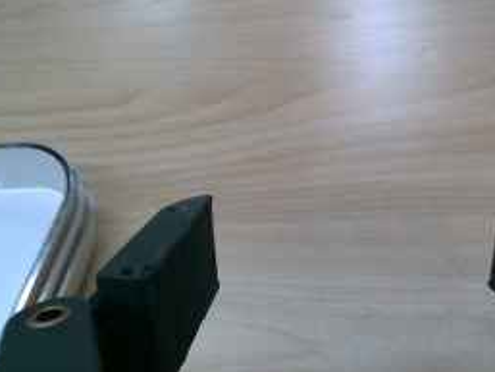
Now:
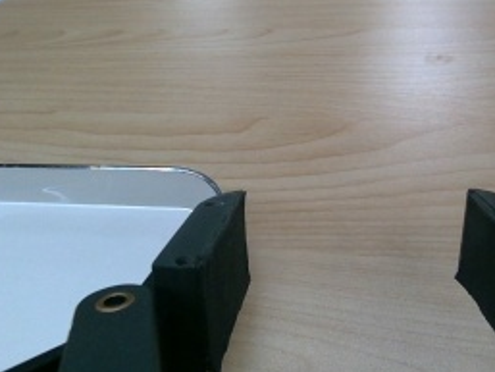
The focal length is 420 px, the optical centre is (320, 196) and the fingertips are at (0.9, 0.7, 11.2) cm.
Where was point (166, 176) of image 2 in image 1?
[14, 155]
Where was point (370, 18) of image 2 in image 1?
out of view
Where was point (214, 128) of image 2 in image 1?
[94, 103]
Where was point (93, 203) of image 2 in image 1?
out of view
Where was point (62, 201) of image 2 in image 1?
out of view
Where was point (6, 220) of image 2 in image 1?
out of view
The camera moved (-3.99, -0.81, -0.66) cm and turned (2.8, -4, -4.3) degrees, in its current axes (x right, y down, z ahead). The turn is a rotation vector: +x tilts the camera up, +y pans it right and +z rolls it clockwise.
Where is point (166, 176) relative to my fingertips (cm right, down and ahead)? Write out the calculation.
Same point in image 1: (14, 155)
Lens distortion: small
Corrected for the turn = (14, 155) rotated by (-2.8, 4, 4.3) degrees = (61, 156)
Parallax in x = 61 - 166 = -105 px
Pixels from centre = 61 - 320 = -259 px
Depth = (focal length * move right - pixels from centre * move ahead) / parallax = (420 * (-3.99) - (-259) * (-0.66)) / (-105) = (-1675.8 - 170.94) / (-105) = -1846.74 / (-105) = 17.6 cm
Right of the camera = (x - centre x) * depth / focal length = (166 - 320) * 17.6 / 420 = -6.5 cm
Down from the camera = (y - centre y) * depth / focal length = (176 - 196) * 17.6 / 420 = -0.8 cm
From the fingertips = (right, down, depth) - fingertips = (-6.5, -0.8, 17.6) - (0.9, 0.7, 11.2) = (-7.4, -1.5, 6.4) cm
Would the fingertips close on that exact spot? no
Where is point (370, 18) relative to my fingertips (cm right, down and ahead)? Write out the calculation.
Same point in image 1: out of view, so can't triangulate
Depth ≈ 30.1 cm
Right of the camera = (x - centre x) * depth / focal length = (370 - 320) * 30.1 / 420 = 3.6 cm
Down from the camera = (y - centre y) * depth / focal length = (18 - 196) * 30.1 / 420 = -12.8 cm
From the fingertips = (right, down, depth) - fingertips = (3.6, -12.8, 30.1) - (0.9, 0.7, 11.2) = (2.7, -13.5, 18.9) cm
Would the fingertips close on that exact spot? no
